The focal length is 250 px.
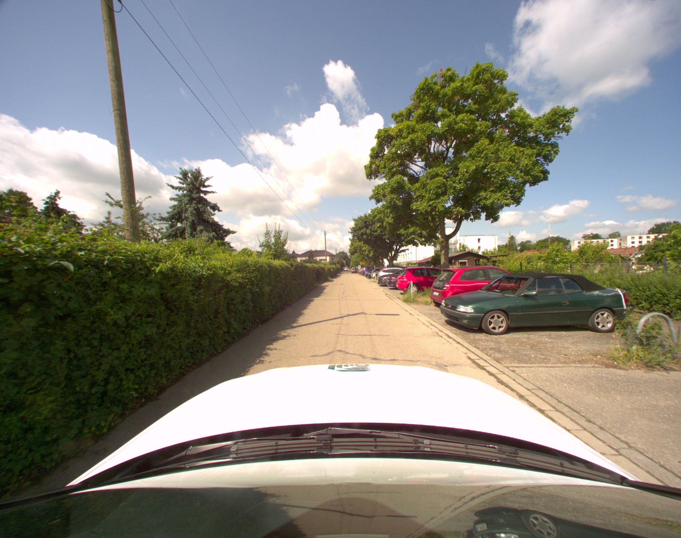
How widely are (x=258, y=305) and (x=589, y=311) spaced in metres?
8.11

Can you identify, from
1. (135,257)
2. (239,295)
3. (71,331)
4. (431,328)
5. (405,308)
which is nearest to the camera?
(71,331)

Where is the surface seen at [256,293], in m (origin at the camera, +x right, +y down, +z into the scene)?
(-2.47, 0.70, 7.09)

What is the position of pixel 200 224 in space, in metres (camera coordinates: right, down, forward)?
(-15.70, -4.56, 27.64)

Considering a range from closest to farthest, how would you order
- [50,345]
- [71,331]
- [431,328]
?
[50,345] → [71,331] → [431,328]

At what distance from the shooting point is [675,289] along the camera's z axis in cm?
687

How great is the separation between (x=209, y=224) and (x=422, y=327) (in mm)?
29695

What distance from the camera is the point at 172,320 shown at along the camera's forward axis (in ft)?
12.2

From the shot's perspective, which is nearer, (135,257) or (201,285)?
(135,257)

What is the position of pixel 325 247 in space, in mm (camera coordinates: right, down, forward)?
(-3169, -3202, 41656)

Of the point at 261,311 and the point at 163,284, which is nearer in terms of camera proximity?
the point at 163,284

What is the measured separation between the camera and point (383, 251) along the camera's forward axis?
26019 millimetres

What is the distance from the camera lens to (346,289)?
59.0 ft

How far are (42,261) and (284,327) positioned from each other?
475 cm

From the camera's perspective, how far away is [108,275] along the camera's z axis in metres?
2.69

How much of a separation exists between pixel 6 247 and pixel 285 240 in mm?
10896

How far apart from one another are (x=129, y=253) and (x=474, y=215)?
1297cm

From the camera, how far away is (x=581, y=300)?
5.81 metres

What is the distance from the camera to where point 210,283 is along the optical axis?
4563mm

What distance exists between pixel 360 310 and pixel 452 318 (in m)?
3.46

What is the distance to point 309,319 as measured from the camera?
7617 millimetres

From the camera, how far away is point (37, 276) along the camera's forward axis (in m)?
2.04
